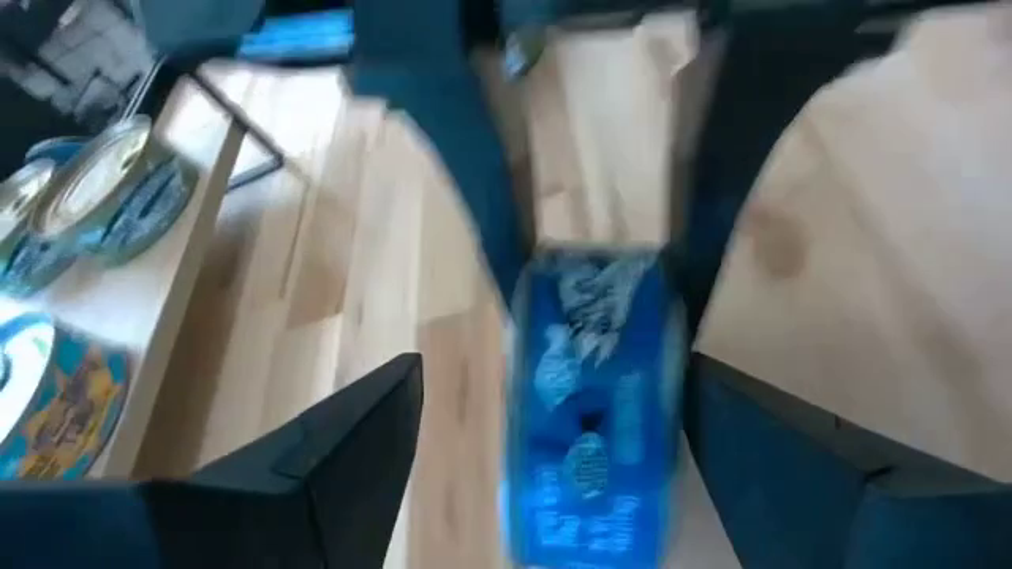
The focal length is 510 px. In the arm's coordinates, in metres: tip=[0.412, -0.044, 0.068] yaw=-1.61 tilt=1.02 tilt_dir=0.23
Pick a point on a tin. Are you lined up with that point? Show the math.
Tin: at (593, 397)
Where the gripper would land if it went straight down: (637, 470)
Gap right in the picture ≈ 0.008 m (as if seen from straight overhead; perspective puts the point's pixel left of the landing spot)
Gap up in the picture ≈ -0.008 m (as if seen from straight overhead; perspective puts the point's pixel above the landing spot)
Picture right, in the arm's axes = (cos(yaw), sin(yaw)) = (cos(-1.61), sin(-1.61)) = (-0.039, -0.999)
Picture up, in the arm's axes = (-sin(yaw), cos(yaw)) = (0.999, -0.039)
Move = gap right × picture right + gap up × picture up = 0.008 × (-0.039, -0.999) + (-0.008) × (0.999, -0.039) = (-0.008, -0.008) m
Target = tip + move = (0.412, -0.044) + (-0.008, -0.008) = (0.404, -0.052) m
Length of the move = √((-0.008)² + (-0.008)²) = 0.011 m
Lined up (within 0.02 m)? 0.011 < 0.02, so yes
